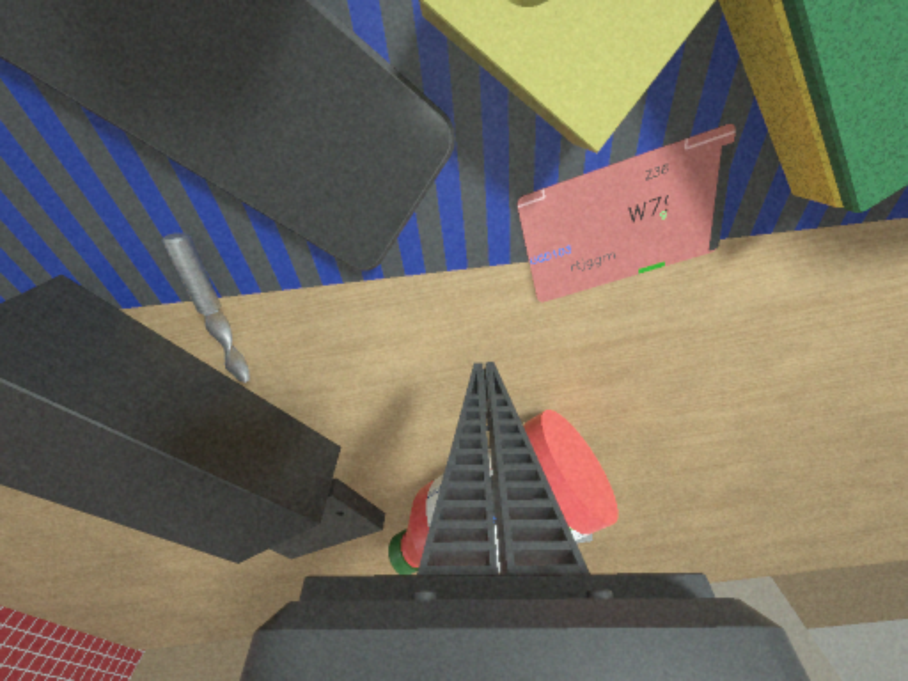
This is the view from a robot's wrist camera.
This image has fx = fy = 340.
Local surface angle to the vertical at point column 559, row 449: 1°
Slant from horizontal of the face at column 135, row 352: 90°
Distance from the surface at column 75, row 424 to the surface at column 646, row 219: 25.5 cm
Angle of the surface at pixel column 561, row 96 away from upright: 90°
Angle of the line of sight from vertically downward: 36°
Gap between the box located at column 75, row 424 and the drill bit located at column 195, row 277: 0.7 cm
